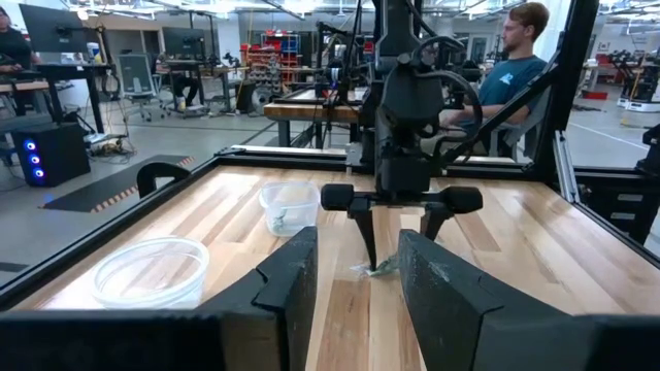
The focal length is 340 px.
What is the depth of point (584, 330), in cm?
3.7
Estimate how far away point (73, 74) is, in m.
3.214
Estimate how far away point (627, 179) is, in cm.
71.8
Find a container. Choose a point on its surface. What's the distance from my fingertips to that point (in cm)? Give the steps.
Where the fingertips would meet: at (363, 246), depth ~ 11.0 cm
Container: at (287, 209), depth ~ 46.3 cm
Forward = object depth - fingertip depth = 46.3 - 11.0 = 35.3 cm
Right of the fingertips ~ -7.3 cm
Down from the fingertips ~ 1.0 cm
Distance = sqrt(forward**2 + right**2 + down**2) = sqrt(35.3**2 + (-7.3)**2 + 1.0**2) = 36.1 cm
